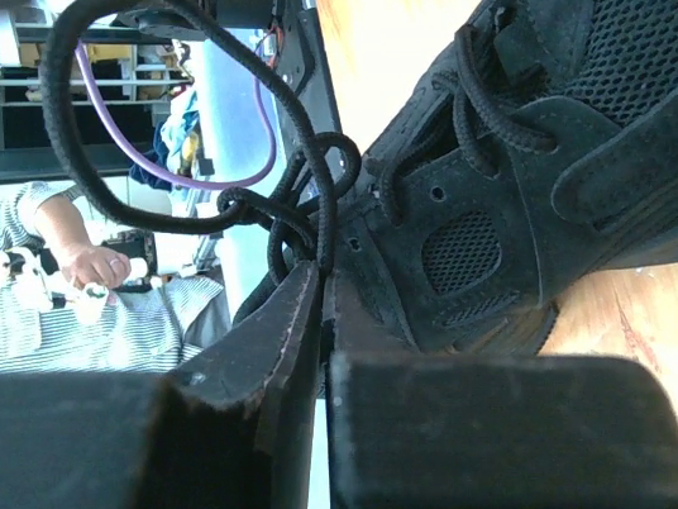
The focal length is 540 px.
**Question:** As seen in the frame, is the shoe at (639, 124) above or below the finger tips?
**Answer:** above

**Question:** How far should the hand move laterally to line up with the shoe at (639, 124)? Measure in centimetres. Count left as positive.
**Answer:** -6.2

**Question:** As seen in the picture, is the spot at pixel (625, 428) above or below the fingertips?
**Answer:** below

